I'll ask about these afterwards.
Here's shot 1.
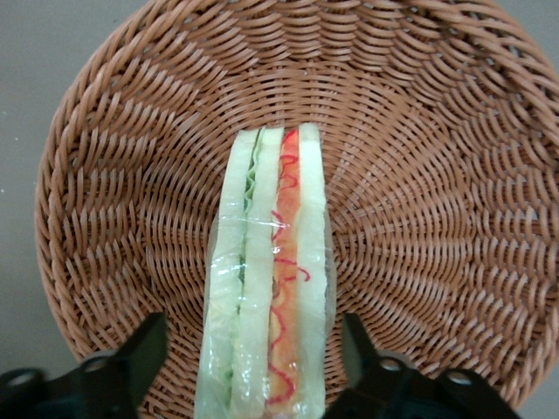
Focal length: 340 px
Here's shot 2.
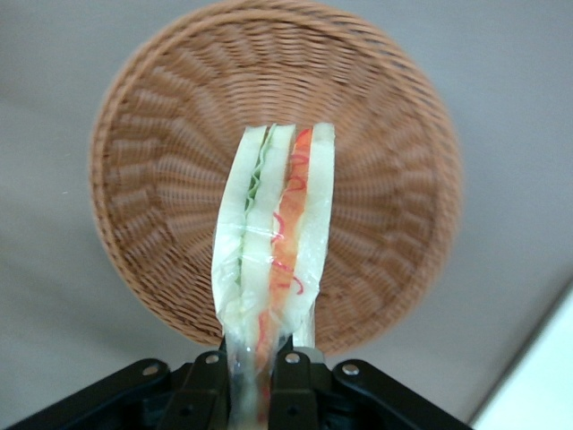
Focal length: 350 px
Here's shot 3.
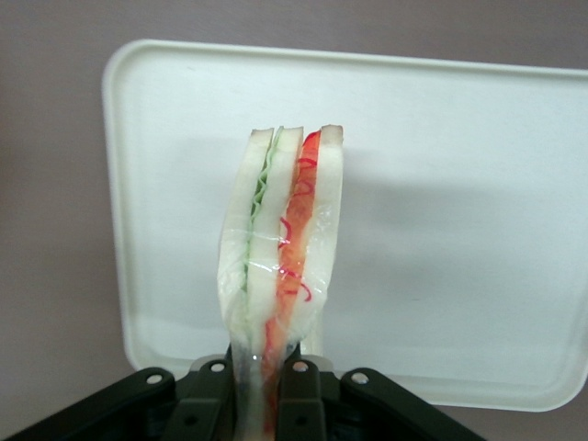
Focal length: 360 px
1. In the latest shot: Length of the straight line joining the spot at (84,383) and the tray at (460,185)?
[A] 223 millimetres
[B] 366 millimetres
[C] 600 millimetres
B
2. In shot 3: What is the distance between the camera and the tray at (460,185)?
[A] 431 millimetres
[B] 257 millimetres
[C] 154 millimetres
B
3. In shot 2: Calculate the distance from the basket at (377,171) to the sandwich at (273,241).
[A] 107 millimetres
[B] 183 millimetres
B
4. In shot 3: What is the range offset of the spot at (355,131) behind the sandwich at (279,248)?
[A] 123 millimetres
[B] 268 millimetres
A
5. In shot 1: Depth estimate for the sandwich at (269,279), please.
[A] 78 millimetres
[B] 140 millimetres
B
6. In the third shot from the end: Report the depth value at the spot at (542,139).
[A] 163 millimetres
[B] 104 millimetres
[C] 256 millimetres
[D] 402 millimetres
A
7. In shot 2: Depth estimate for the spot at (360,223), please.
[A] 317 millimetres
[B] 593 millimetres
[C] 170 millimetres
A
